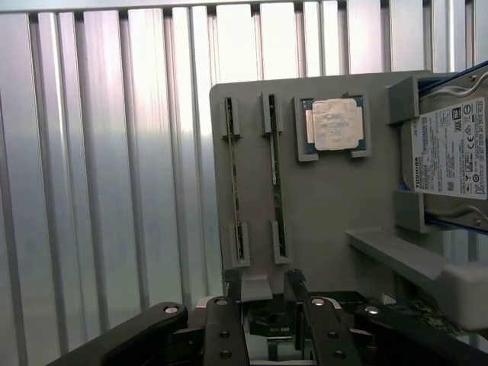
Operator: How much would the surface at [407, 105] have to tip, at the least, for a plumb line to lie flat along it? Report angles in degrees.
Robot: 3
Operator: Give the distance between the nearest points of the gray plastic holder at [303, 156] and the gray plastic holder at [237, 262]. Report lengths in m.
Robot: 0.071
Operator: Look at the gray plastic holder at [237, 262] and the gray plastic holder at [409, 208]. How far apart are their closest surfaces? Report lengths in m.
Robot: 0.134
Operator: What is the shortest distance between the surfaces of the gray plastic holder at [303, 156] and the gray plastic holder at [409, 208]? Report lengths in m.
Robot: 0.040
